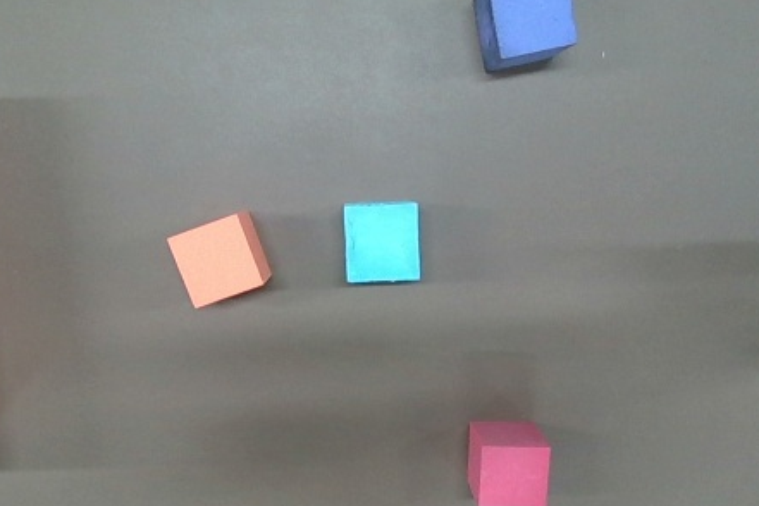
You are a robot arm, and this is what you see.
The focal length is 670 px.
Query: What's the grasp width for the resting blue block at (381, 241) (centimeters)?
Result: 6.0 cm
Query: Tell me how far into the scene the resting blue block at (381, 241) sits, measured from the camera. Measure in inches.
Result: 20.8 in
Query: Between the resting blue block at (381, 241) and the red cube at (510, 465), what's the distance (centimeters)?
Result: 21.7 cm
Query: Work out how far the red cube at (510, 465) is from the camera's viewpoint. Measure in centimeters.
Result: 56.0 cm
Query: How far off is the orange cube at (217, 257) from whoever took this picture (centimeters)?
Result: 52.7 cm
